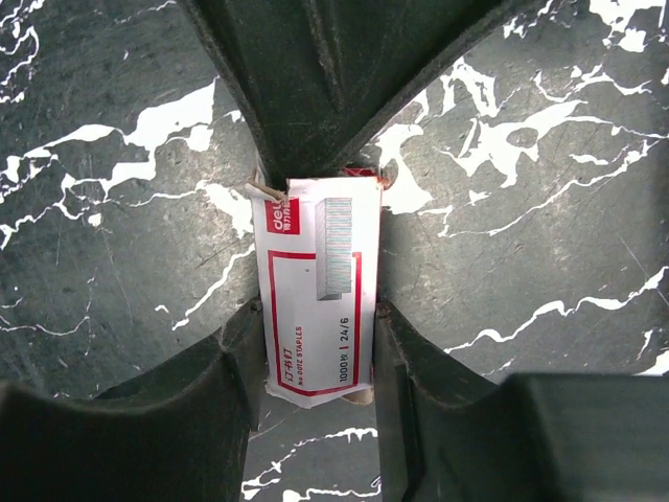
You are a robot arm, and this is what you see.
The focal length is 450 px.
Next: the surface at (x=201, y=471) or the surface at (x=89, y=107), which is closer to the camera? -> The surface at (x=201, y=471)
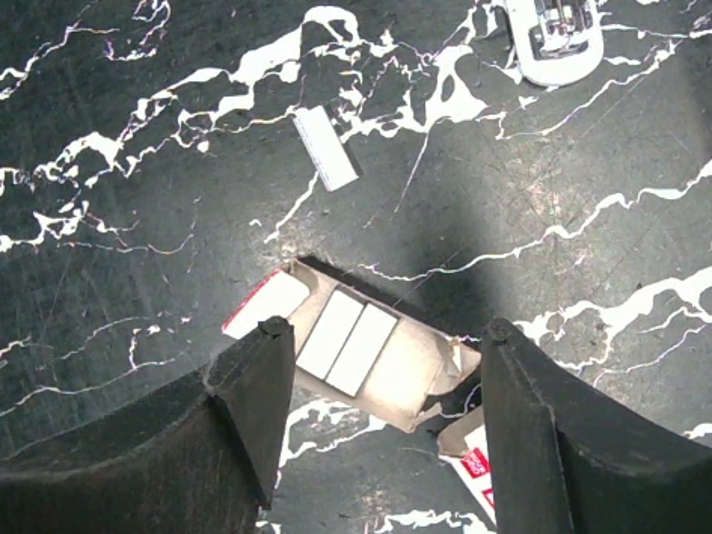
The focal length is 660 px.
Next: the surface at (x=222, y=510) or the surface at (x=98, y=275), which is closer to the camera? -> The surface at (x=222, y=510)
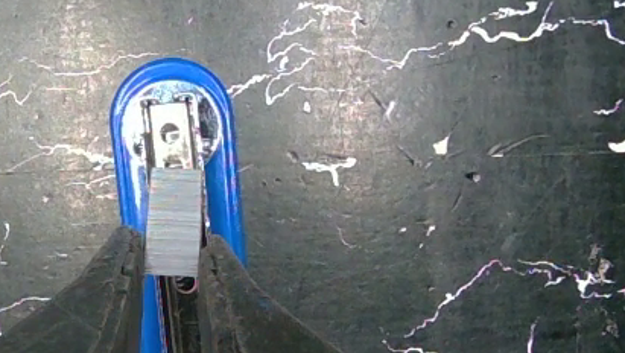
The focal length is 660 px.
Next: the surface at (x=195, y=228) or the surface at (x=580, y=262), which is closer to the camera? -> The surface at (x=195, y=228)
